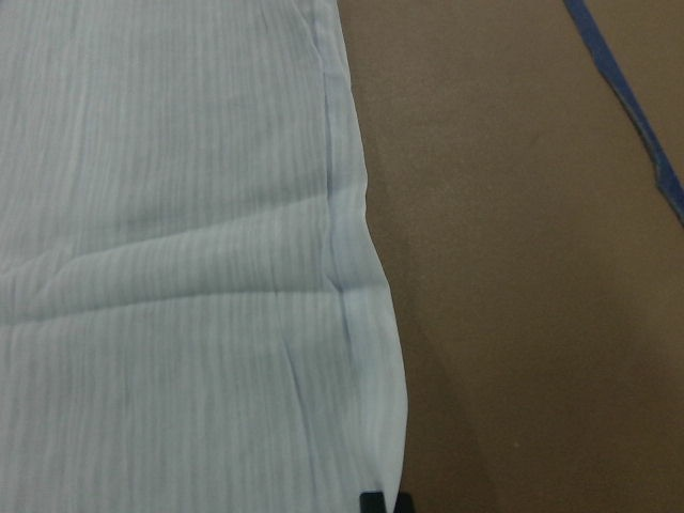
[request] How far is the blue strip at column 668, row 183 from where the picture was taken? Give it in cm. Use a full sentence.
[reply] From where the picture was taken, the blue strip at column 668, row 183 is about 19.9 cm away.
